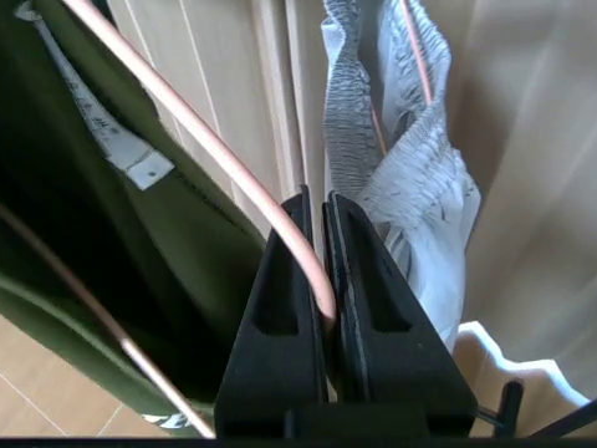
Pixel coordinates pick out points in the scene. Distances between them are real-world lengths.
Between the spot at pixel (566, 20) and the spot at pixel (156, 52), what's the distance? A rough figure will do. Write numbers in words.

Seventy-one centimetres.

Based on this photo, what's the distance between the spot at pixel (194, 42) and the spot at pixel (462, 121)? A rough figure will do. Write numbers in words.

Forty-nine centimetres.

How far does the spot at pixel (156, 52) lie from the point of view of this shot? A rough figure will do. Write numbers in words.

Eighty-two centimetres.

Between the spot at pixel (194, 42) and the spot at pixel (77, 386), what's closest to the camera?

The spot at pixel (194, 42).

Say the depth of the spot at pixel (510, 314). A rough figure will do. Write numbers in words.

One hundred four centimetres.

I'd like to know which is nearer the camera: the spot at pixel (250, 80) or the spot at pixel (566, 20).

The spot at pixel (566, 20).

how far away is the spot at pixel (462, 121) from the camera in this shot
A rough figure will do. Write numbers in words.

Sixty-five centimetres.

